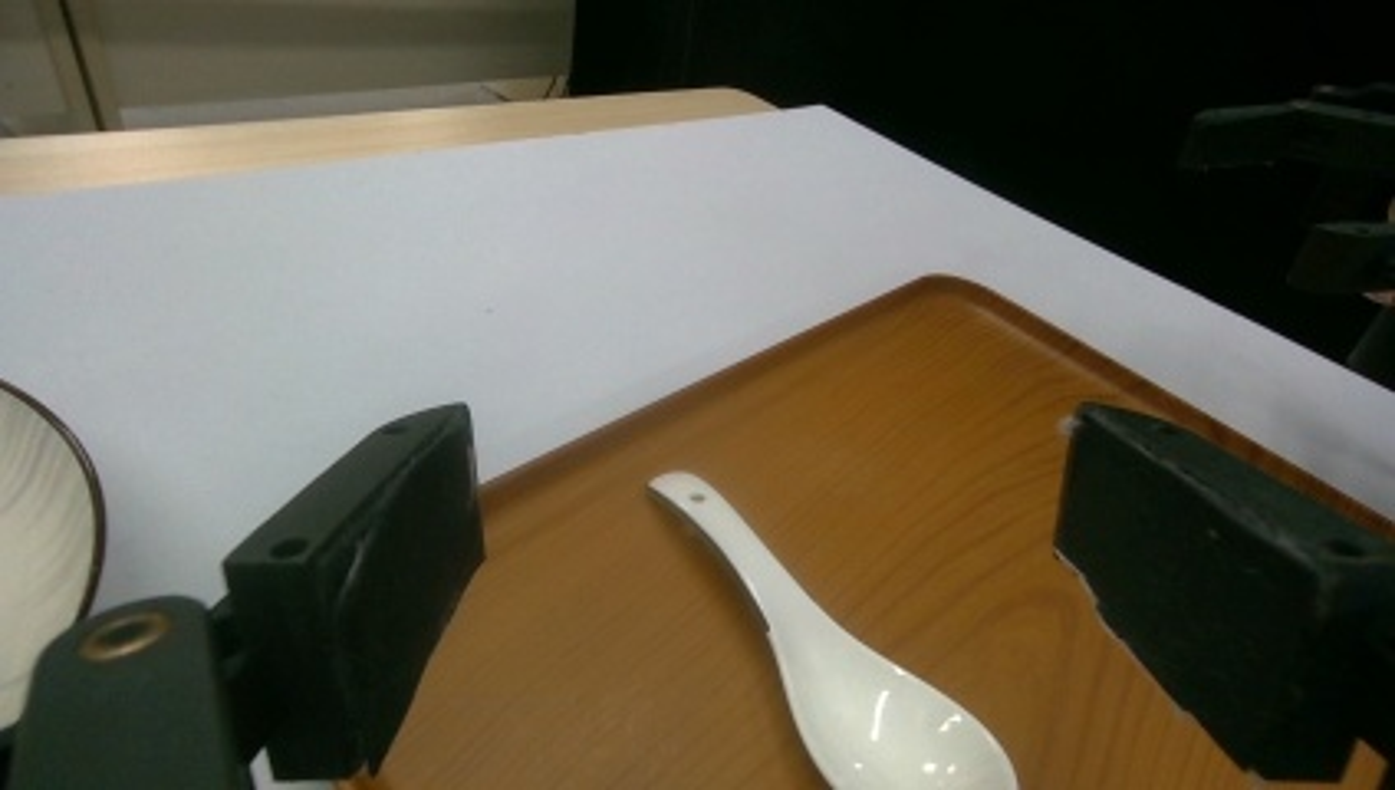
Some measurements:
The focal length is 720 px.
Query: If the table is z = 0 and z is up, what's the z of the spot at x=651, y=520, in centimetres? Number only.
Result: 0.0
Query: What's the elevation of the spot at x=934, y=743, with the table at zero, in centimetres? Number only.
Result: 1.9
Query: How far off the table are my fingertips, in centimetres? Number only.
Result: 10.5
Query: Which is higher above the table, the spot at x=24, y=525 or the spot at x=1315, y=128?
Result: spot at x=1315, y=128
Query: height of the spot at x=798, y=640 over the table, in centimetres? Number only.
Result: 1.6
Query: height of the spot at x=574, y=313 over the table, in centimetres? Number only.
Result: 0.0
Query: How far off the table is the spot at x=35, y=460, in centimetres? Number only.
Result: 2.5
